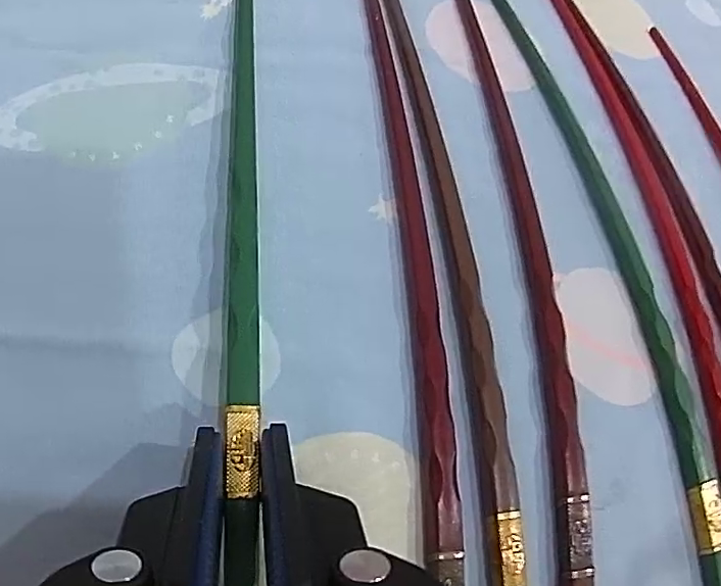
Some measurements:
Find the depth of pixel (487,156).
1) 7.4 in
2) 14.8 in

1)

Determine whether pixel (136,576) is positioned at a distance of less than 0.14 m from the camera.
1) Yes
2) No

1)

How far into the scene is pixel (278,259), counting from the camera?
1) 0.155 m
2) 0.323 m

1)

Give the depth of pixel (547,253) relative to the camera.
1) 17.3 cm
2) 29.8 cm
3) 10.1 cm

1)

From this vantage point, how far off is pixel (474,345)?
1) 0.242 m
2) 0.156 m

2)

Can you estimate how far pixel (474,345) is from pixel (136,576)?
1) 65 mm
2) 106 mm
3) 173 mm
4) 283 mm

2)

